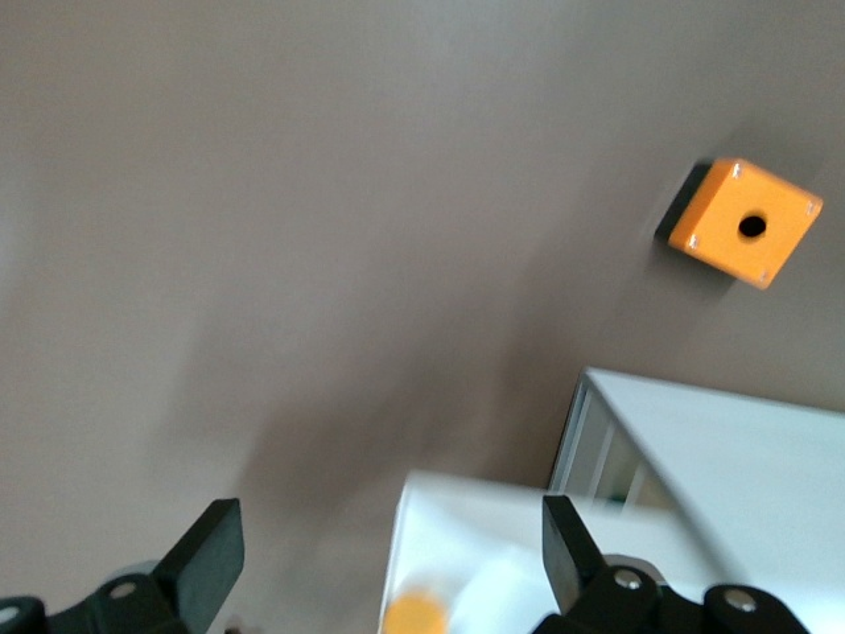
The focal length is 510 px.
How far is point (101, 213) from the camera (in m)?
0.466
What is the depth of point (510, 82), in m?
0.419
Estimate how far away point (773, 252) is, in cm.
39.5
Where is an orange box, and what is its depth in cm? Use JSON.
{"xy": [746, 218], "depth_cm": 39.3}
